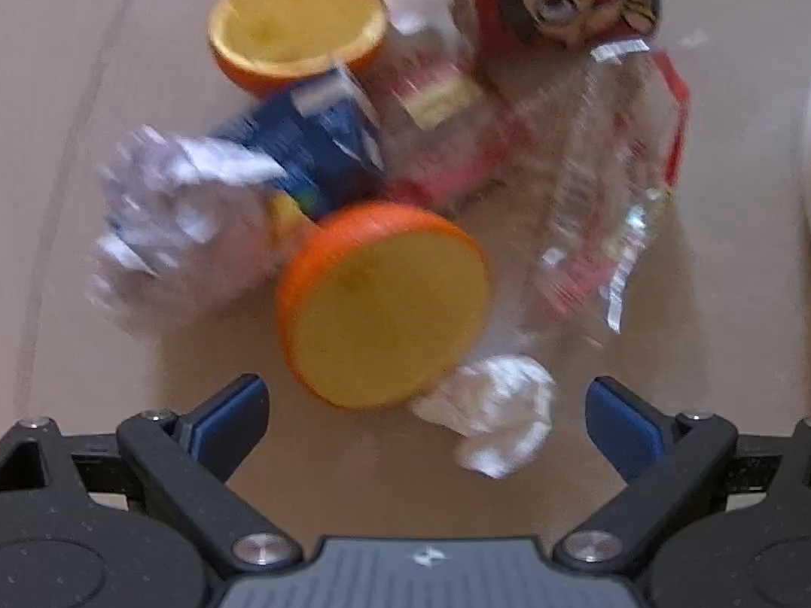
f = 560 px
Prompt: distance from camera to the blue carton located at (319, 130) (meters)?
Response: 0.195 meters.

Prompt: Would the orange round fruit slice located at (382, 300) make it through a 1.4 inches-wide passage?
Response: Nope.

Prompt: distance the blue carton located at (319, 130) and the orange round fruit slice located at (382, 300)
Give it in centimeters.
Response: 6.6 centimeters.

